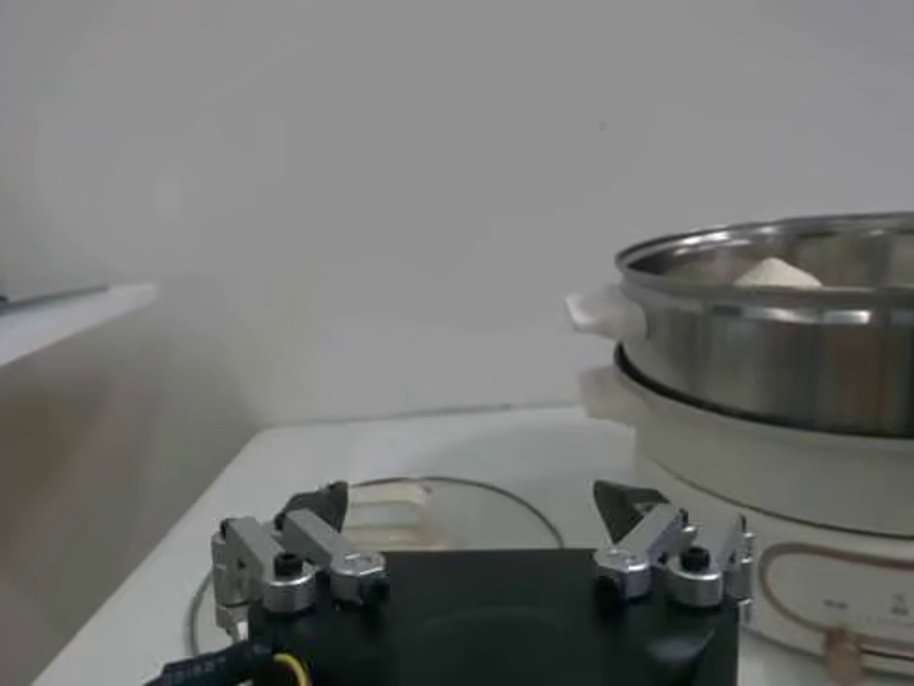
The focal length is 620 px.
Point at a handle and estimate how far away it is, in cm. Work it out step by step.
Pixel: (607, 315)
Endpoints: (567, 313), (644, 313)
Apparent size = 644 - 567 = 77 px
Real size ~ 5.0 cm
Distance from the camera = focal length * real size / apparent size = 620 * 5.0 / 77 = 40.3 cm
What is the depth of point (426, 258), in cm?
71.6
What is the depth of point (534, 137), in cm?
67.1
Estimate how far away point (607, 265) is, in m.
0.707
